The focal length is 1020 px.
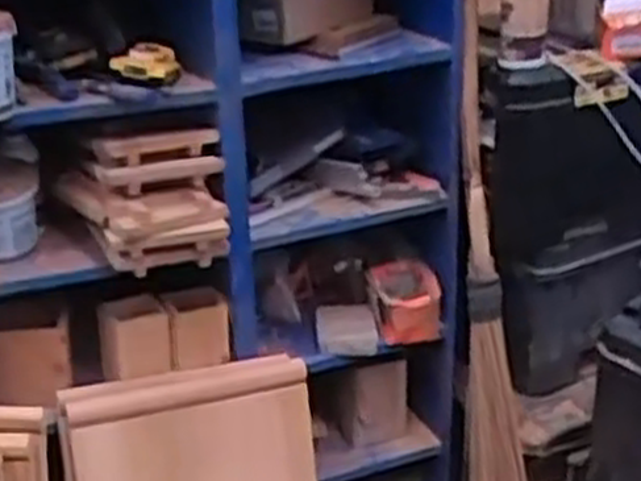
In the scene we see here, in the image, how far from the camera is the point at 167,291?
1.539 m

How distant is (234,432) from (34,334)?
33.7 cm

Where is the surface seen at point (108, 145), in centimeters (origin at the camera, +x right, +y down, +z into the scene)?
(-29.4, -13.2, 140.3)

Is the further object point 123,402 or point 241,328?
point 241,328

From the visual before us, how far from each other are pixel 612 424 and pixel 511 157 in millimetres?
418

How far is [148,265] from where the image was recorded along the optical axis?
1.388 meters

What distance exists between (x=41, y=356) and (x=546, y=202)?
815 mm

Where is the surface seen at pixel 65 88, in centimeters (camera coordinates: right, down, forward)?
(-35.0, -20.8, 138.4)

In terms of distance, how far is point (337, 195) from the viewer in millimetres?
1648

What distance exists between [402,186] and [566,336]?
386mm

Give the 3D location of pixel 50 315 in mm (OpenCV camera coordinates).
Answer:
(-395, 110, 1465)

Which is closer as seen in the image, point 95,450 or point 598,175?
point 95,450

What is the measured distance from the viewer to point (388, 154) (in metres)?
1.687

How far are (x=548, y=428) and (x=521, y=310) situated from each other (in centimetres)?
20.8

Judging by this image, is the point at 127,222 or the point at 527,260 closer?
the point at 127,222

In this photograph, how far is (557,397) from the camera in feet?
5.761

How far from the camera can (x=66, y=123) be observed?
4.437ft

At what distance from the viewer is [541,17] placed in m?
1.527

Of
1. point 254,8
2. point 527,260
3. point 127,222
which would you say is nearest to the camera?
point 127,222

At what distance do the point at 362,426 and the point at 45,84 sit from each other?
80.1 centimetres

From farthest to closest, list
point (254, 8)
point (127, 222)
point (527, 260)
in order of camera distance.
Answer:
point (527, 260), point (254, 8), point (127, 222)

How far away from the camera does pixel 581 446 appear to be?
1722 mm

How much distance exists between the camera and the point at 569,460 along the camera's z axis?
1.718m
